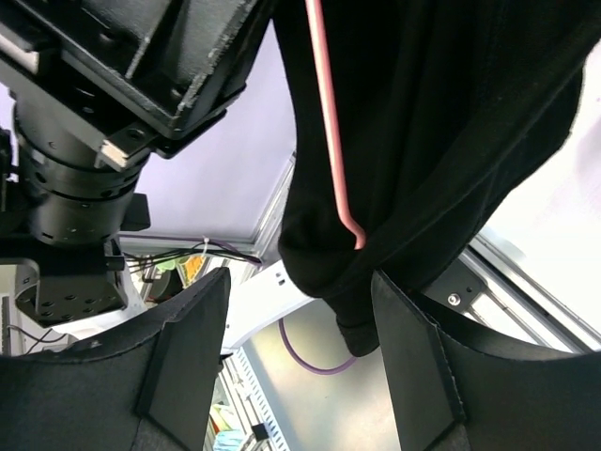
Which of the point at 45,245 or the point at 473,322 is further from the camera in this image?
the point at 45,245

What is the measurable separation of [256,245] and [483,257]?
46.1 cm

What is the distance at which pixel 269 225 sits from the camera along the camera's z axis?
2.423 ft

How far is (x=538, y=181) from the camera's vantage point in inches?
15.02

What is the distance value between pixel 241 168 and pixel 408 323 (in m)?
0.591

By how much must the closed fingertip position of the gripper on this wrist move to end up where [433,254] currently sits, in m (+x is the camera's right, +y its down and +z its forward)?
(0.056, -0.009, 0.005)

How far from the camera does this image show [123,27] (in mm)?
128

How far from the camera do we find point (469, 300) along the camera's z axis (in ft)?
1.383

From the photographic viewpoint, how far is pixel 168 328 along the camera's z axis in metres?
0.088

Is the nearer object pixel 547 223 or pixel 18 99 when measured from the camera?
pixel 18 99

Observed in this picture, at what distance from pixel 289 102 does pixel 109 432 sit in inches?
24.43

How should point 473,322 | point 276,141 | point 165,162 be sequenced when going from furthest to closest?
1. point 276,141
2. point 165,162
3. point 473,322

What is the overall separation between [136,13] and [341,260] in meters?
0.119

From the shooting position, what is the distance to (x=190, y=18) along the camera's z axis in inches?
4.69

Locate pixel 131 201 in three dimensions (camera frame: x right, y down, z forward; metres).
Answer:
(-0.112, -0.018, 0.237)

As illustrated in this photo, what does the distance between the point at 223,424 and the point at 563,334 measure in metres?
0.703

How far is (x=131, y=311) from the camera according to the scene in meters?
0.300

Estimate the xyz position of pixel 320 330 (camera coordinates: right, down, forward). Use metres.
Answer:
(0.027, 0.166, 0.608)

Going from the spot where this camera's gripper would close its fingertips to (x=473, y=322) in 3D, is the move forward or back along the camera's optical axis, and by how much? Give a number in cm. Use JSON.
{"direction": "back", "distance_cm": 5.7}

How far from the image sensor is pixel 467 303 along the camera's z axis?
0.422 m

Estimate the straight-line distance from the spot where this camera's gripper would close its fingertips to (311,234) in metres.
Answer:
0.038

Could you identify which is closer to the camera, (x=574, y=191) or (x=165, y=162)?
(x=574, y=191)

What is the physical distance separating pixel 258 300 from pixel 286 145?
360mm

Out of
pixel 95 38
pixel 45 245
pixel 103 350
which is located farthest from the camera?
pixel 45 245

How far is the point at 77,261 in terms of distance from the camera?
21.6cm

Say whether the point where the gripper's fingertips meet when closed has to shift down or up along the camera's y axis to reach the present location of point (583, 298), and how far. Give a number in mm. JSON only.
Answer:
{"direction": "down", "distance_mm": 46}

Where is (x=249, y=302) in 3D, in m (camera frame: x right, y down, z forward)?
(-0.062, 0.082, 0.416)
